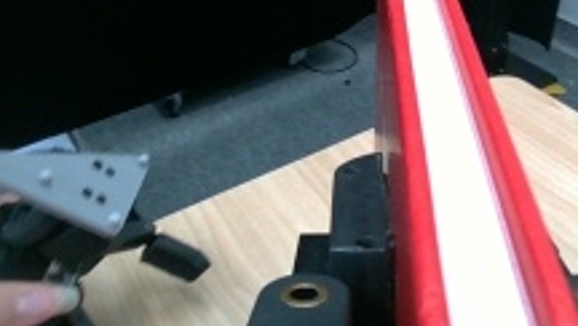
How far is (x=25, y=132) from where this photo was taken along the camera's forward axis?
1421 millimetres

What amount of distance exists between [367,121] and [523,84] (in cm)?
100.2

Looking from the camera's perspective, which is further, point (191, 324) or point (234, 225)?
point (234, 225)

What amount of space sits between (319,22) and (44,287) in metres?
1.427

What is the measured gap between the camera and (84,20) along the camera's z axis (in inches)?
51.94

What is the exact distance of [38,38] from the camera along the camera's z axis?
4.250 feet

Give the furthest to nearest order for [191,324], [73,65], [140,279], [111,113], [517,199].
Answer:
[111,113] > [73,65] > [140,279] > [191,324] > [517,199]

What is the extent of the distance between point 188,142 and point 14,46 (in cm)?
46.7

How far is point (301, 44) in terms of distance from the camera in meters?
1.663

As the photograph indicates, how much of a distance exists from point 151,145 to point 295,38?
48.9cm

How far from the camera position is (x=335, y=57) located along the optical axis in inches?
72.28

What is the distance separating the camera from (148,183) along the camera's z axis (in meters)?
1.479

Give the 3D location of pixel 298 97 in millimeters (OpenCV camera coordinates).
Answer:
(33, -190, 1694)

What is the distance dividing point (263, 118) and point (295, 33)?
254 millimetres

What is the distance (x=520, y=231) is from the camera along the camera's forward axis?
60 millimetres

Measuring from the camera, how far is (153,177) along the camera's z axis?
1.489 m

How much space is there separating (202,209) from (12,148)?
111.2cm

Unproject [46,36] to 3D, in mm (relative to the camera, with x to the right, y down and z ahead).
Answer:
(-505, -269, 1301)

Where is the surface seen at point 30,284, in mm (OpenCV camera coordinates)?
(-125, 60, 302)

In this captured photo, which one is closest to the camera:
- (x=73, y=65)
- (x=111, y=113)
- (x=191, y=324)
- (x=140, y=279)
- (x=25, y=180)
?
(x=25, y=180)

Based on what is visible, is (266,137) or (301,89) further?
(301,89)

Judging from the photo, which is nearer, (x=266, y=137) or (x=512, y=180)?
(x=512, y=180)

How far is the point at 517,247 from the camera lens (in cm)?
5.8
